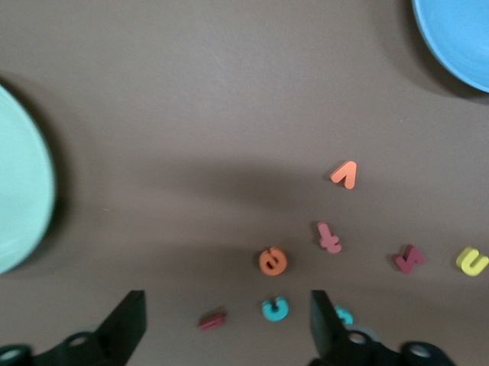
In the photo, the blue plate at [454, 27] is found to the right of the gripper.
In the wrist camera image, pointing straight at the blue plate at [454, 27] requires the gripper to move up.
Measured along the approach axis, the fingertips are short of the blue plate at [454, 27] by 9.4cm.
